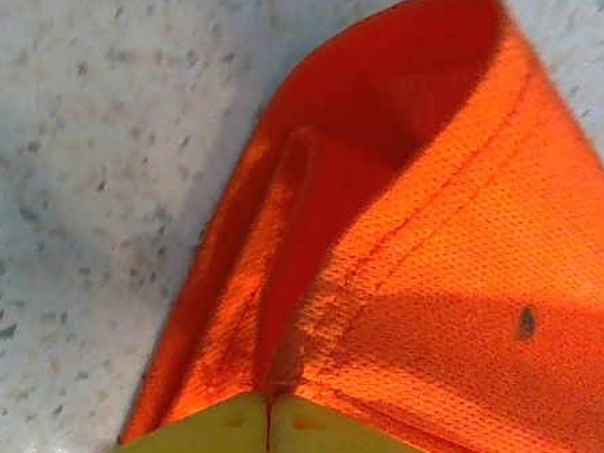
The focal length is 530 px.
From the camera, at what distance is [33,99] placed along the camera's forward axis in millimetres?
103

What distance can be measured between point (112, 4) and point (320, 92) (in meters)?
0.049

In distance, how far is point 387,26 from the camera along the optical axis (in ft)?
0.397

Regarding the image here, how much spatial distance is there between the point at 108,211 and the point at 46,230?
0.013m

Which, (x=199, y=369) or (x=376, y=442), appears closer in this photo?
(x=376, y=442)

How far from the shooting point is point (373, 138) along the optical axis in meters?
0.124

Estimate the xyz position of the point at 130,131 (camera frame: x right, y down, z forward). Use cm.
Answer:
(-3.7, -2.1, 11.2)

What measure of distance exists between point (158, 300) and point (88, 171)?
0.109ft

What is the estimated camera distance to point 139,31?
0.110 metres

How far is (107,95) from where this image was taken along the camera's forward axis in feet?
0.357

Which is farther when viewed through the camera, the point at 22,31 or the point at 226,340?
the point at 226,340

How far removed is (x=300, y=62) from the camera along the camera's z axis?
0.124 meters

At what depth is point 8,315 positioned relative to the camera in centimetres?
10.7

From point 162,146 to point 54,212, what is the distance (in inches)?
1.07

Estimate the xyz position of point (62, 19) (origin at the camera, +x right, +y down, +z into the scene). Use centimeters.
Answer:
(-4.9, -4.2, 10.4)

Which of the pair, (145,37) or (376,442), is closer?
(376,442)

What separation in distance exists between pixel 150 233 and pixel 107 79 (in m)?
0.034

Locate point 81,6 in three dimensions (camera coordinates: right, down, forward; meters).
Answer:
(-0.045, -0.045, 0.105)

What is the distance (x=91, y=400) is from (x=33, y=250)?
37 mm

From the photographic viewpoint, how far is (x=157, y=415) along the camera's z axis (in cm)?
12.0

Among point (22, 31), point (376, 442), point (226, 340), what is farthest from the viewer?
point (226, 340)

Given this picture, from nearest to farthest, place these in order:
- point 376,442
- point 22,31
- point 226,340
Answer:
1. point 376,442
2. point 22,31
3. point 226,340

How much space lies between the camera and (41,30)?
0.336 feet
